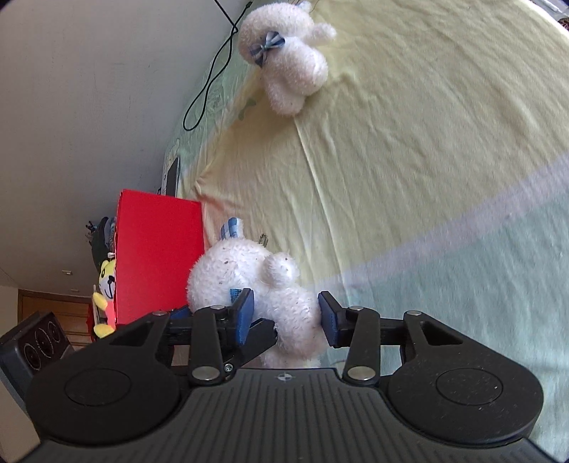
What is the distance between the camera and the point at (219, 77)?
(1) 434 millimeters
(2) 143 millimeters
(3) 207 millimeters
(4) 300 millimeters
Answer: (1)
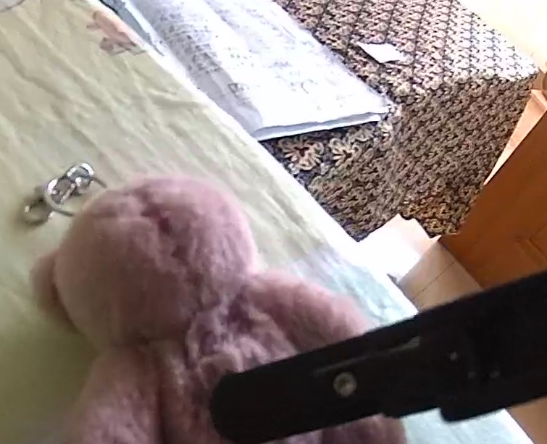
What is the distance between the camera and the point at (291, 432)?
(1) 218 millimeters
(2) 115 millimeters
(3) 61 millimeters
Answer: (2)
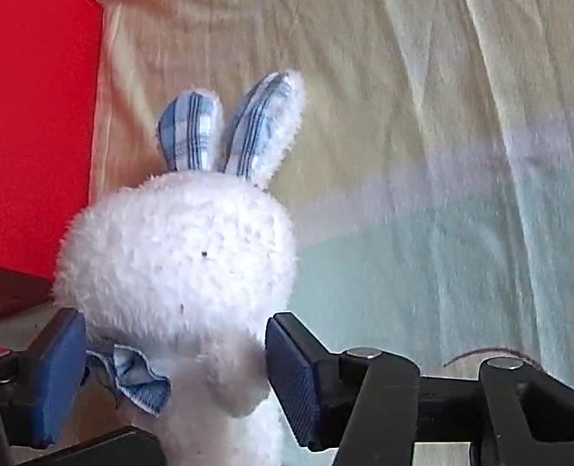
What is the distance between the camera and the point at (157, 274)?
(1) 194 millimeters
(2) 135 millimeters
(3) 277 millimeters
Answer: (2)
